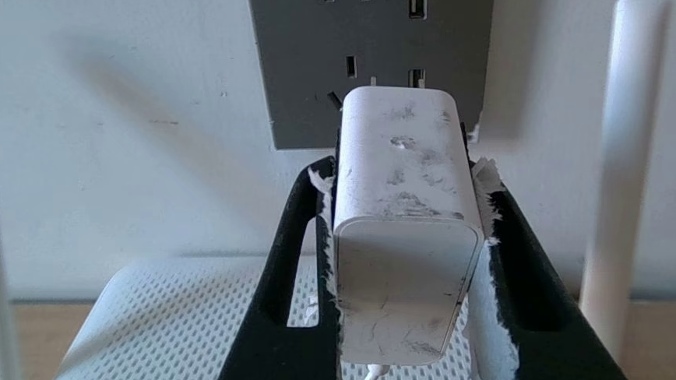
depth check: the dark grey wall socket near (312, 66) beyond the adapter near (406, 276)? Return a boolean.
True
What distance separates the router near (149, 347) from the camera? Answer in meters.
0.235
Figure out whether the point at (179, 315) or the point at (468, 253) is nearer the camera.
point at (468, 253)
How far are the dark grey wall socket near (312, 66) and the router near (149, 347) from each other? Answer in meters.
0.148
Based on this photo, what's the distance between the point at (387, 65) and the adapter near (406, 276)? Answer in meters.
0.122
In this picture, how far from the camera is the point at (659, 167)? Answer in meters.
0.236
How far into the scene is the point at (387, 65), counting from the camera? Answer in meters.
0.207
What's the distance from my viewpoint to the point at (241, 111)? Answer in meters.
0.232
